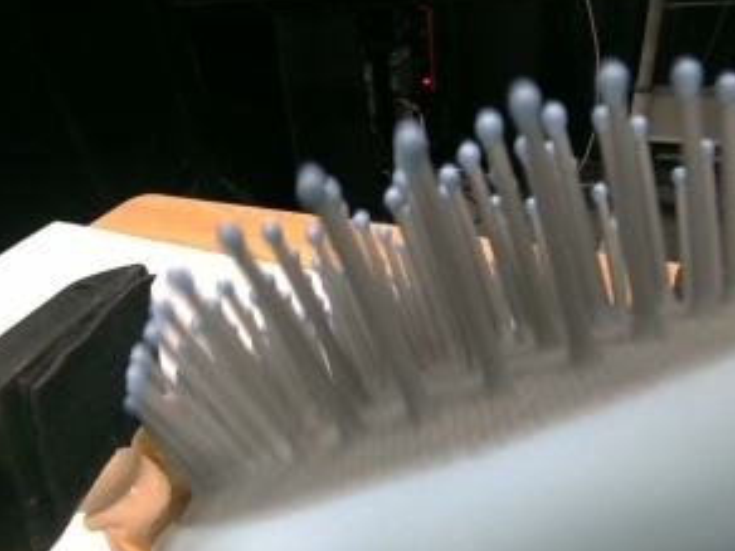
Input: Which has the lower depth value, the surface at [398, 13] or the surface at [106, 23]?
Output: the surface at [106, 23]
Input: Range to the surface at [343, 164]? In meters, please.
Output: about 1.53 m
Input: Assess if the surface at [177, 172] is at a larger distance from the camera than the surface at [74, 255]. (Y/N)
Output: Y
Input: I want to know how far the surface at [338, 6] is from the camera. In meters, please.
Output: about 1.03 m
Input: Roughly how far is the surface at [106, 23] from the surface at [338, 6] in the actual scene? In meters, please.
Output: about 0.60 m
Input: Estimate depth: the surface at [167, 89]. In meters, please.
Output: about 1.38 m
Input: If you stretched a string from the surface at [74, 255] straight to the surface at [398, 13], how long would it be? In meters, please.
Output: about 1.64 m
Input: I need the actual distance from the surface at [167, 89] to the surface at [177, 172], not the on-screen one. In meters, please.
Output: about 0.23 m
